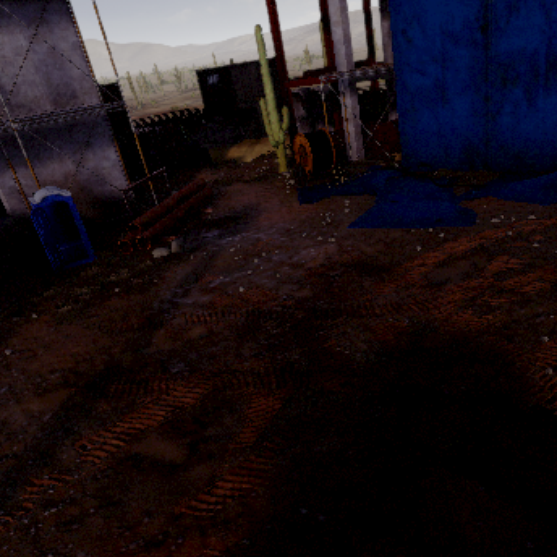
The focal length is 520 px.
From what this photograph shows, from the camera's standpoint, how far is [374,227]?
53.1ft

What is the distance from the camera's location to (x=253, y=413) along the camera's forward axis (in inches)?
333

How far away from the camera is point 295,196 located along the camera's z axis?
22070 millimetres

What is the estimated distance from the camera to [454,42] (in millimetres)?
19699

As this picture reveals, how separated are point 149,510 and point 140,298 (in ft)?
26.7

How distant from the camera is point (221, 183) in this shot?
2656 centimetres

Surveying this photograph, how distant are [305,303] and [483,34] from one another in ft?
42.7

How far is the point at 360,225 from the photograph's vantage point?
16603 millimetres

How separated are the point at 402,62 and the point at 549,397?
17.6 meters

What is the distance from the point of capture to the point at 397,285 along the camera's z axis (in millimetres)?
12112

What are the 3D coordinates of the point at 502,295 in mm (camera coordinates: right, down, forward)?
(4678, 368, 10364)

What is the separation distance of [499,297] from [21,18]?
18079 millimetres

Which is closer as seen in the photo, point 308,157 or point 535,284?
point 535,284

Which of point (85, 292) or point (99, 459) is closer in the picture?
point (99, 459)

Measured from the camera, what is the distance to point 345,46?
25.1 m

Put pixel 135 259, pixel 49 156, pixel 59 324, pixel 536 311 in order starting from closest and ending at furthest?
pixel 536 311 → pixel 59 324 → pixel 135 259 → pixel 49 156

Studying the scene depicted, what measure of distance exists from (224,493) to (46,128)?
1744cm

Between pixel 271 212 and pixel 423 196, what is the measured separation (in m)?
5.70

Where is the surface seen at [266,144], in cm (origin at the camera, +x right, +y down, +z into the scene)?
(-55, -831, 3530)

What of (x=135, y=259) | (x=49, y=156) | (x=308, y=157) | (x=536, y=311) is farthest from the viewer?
(x=308, y=157)

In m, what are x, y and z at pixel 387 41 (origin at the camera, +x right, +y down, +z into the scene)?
(5.70, -11.75, 27.77)

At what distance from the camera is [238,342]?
11.0m

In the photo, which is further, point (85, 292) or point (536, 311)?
point (85, 292)
